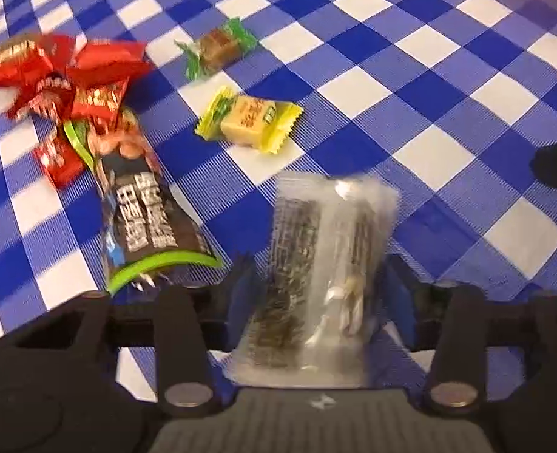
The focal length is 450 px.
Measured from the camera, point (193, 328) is 86 millimetres away.
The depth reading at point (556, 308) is 80 millimetres.
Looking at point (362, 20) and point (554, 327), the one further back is point (362, 20).
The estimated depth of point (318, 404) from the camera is 64 millimetres.
